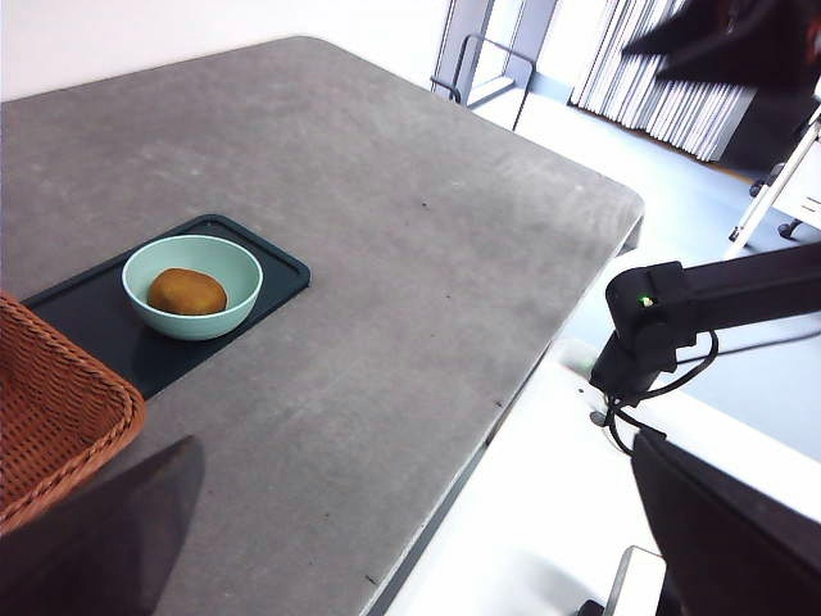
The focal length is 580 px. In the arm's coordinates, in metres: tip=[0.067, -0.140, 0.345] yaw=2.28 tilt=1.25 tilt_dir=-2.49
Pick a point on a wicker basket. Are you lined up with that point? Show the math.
Wicker basket: pixel (58, 411)
Spot straight below the gripper: below the picture
Error right in the picture ≈ -0.232 m
Error up in the picture ≈ 0.224 m
Picture right, in the arm's axes = (cos(yaw), sin(yaw)) = (cos(2.28), sin(2.28)) = (-0.651, 0.759)
Picture up, in the arm's axes = (-sin(yaw), cos(yaw)) = (-0.759, -0.651)
Move = error right × picture right + error up × picture up = -0.232 × (-0.651, 0.759) + 0.224 × (-0.759, -0.651) = (-0.019, -0.322) m
Target = tip + move = (0.067, -0.140) + (-0.019, -0.322) = (0.048, -0.462) m
Length of the move = √((-0.019)² + (-0.322)²) = 0.323 m
Lined up (within 0.02 m)? 0.323 ≥ 0.02, so no
